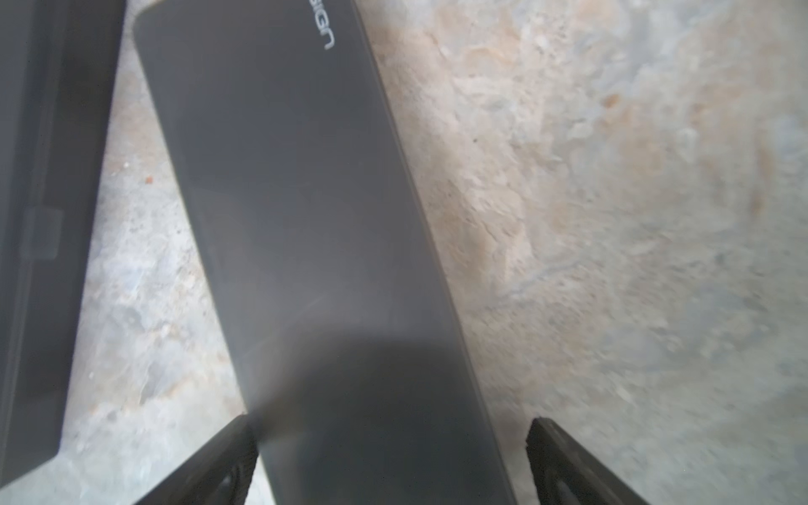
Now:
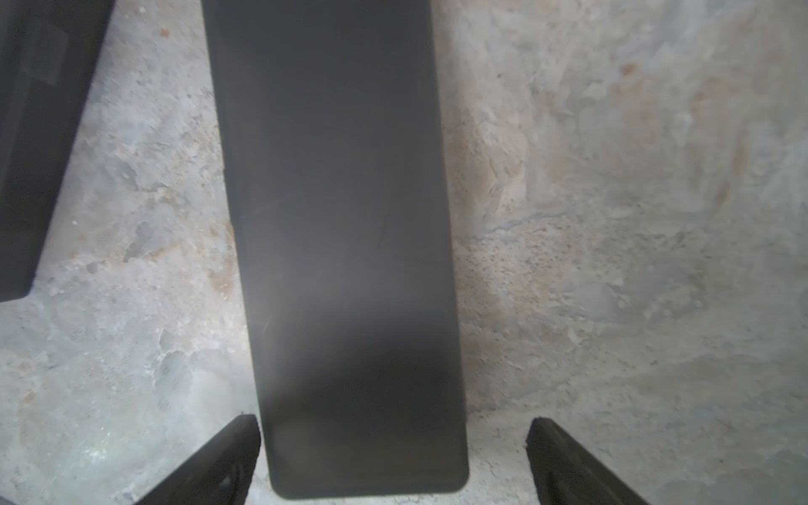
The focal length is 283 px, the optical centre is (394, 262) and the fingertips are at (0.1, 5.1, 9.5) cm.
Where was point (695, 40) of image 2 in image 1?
[676, 54]
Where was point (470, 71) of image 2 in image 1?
[445, 143]
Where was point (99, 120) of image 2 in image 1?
[101, 273]
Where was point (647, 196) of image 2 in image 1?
[668, 223]
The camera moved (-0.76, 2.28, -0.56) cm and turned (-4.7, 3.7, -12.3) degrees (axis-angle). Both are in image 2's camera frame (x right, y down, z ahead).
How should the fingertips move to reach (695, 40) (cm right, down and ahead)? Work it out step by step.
Match in image 1: (676, 54)
Lens distortion: small
Corrected for the turn = (676, 54) rotated by (4.7, -3.7, 12.3) degrees = (694, 96)
Disparity in y = 96 - 40 = 56 px
Pixels from centre = 96 - 262 = -166 px
Depth = (focal length × move down - pixels from centre × move ahead) / disparity = (283 × 2.28 - (-166) × (-0.56)) / 56 = (645.24 - 92.96) / 56 = 552.28 / 56 = 9.9 cm
Right of the camera ≈ 10.5 cm
Down from the camera ≈ -7.2 cm
From the fingertips = (right, down, depth) - fingertips = (10.5, -7.2, 9.9) - (0.1, 5.1, 9.5) = (10.4, -12.3, 0.4) cm
Would the fingertips close on that exact spot? no
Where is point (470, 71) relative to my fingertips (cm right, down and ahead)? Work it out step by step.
Match in image 1: (445, 143)
Lens distortion: small, but non-square pixels can throw off triangulation
Depth by eye ≈ 10.9 cm
Right of the camera ≈ 2.9 cm
Down from the camera ≈ -6.9 cm
From the fingertips = (right, down, depth) - fingertips = (2.9, -6.9, 10.9) - (0.1, 5.1, 9.5) = (2.8, -12.0, 1.4) cm
Would the fingertips close on that exact spot? no
